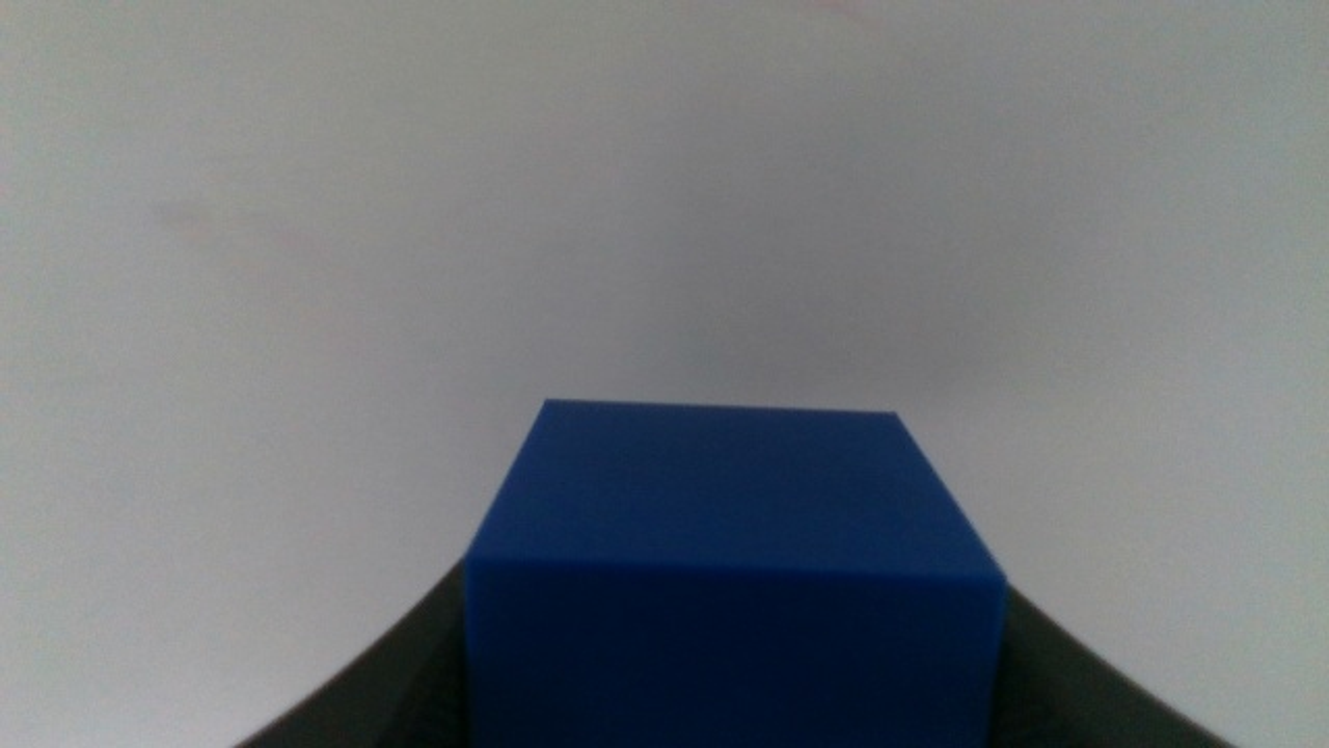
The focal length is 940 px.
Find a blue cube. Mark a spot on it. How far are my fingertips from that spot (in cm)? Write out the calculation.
Where the fingertips would meet: at (717, 623), depth ≈ 11.9 cm
Blue cube: at (736, 582), depth ≈ 9.8 cm
Forward = object depth − fingertip depth = 9.8 − 11.9 = -2.1 cm
Right of the fingertips ≈ 0.1 cm
Down from the fingertips ≈ -1.0 cm
Straight-line distance = √(forward² + right² + down²) = √((-2.1)² + 0.1² + (-1.0)²) = 2.3 cm
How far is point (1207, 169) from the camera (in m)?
0.181
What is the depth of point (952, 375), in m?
0.193
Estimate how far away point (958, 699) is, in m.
0.099
